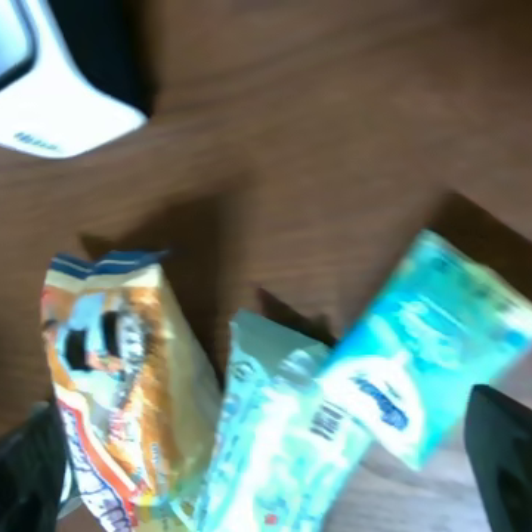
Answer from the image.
Suppose the arm on whichever side of the frame is closer handles the teal packet at <448, 327>. Is that the right-side arm?
Yes
To nudge the teal packet at <448, 327> with the gripper, which way should the gripper head, right or left, from the camera's view?
Right
